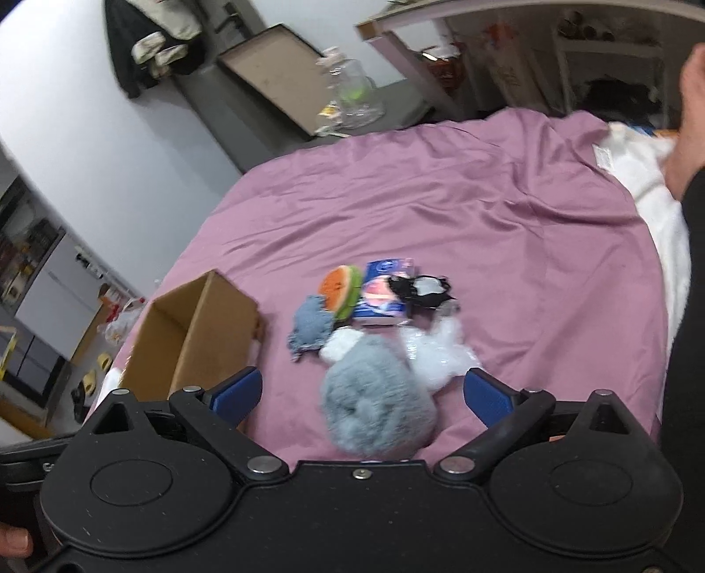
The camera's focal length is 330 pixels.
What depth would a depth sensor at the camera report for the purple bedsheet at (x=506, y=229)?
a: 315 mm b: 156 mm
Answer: a
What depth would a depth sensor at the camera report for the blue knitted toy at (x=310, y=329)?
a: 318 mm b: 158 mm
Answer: a
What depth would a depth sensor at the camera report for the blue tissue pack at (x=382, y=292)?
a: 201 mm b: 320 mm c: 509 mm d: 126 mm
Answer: b
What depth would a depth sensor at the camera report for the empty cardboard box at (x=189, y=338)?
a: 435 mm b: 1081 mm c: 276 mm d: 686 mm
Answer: c
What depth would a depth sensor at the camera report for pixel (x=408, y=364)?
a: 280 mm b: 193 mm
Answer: a
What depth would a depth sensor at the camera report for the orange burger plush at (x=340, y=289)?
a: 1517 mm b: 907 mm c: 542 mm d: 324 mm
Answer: d
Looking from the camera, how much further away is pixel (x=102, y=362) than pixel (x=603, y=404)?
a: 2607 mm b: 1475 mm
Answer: b
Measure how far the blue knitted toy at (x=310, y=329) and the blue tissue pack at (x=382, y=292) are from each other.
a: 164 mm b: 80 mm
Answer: b
